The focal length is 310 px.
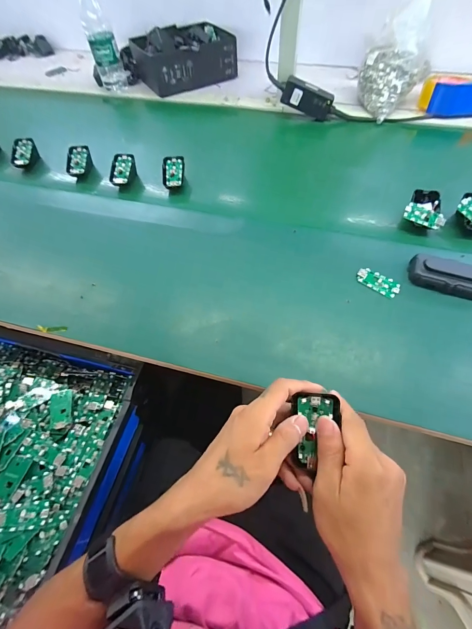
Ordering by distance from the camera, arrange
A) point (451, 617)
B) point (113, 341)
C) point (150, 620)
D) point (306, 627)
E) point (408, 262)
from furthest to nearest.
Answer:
point (451, 617) > point (113, 341) > point (408, 262) > point (306, 627) > point (150, 620)

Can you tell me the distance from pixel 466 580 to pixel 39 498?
3.101 ft

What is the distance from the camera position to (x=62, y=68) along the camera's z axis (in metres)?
0.992

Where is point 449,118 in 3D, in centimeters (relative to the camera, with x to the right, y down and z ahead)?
(50.4, -46.3, 73.3)

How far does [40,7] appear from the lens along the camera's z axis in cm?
113.2

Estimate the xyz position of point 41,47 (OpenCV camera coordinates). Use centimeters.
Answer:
(-65.7, -90.0, 104.9)

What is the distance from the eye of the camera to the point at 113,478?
482mm

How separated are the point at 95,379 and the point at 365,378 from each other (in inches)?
16.89

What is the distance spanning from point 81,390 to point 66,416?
0.050 meters

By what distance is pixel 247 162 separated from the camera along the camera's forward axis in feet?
2.790

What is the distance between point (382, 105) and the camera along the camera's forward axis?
0.722m

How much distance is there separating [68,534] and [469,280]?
0.644 m

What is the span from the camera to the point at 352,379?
0.421m

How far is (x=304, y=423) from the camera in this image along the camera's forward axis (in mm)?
281

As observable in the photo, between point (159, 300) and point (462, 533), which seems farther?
point (462, 533)

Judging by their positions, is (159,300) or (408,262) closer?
(408,262)

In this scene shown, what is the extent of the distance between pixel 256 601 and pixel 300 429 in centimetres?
24.9

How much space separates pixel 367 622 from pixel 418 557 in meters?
0.884

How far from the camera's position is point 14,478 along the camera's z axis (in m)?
0.432

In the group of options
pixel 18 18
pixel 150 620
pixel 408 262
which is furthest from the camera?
pixel 18 18

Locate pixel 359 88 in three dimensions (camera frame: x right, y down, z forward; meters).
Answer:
(0.297, -0.541, 0.745)

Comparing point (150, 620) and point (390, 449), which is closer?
point (150, 620)

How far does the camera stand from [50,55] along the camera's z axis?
1.053 m
